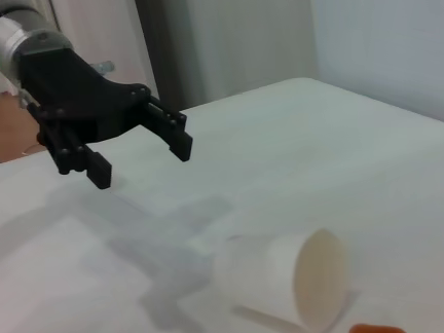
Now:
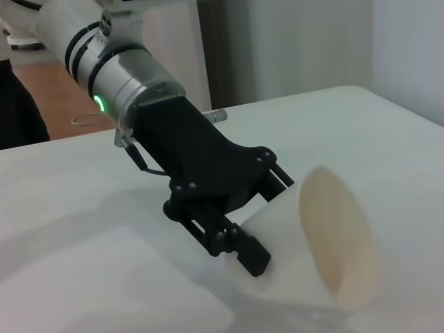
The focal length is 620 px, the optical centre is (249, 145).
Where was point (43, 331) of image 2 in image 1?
[38, 325]
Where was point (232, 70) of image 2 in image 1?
[180, 80]
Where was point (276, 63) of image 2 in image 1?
[223, 67]
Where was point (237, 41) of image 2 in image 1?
[182, 51]
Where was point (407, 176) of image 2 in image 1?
[359, 149]
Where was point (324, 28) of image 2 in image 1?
[264, 27]
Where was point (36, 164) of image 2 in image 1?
[3, 182]
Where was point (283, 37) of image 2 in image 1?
[226, 42]
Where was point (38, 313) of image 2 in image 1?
[30, 310]
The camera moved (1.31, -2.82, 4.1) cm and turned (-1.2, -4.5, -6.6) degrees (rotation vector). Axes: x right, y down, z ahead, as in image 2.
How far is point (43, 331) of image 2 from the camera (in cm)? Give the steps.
Match in image 1: (38, 325)
Lens distortion: small
With the camera's turn undone = (38, 325) rotated by (1.2, 4.5, 6.6) degrees = (74, 285)
Disparity in y = 285 − 331 = -46 px
Pixels from centre = 285 − 145 = 140 px
Depth = (focal length × move down − pixels from centre × move ahead) ÷ disparity = (620 × (-2.82) − 140 × 4.1) ÷ (-46) = (-1748.4 − 574) ÷ (-46) = -2322.4 ÷ (-46) = 50.5 cm
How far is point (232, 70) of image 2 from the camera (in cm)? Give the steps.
Match in image 1: (180, 80)
Lens distortion: small
With the camera's turn undone = (180, 80) rotated by (1.2, 4.5, 6.6) degrees = (237, 63)
Disparity in y = 63 − 70 = -7 px, too small to triangulate
Estimated depth ≈ 185.0 cm
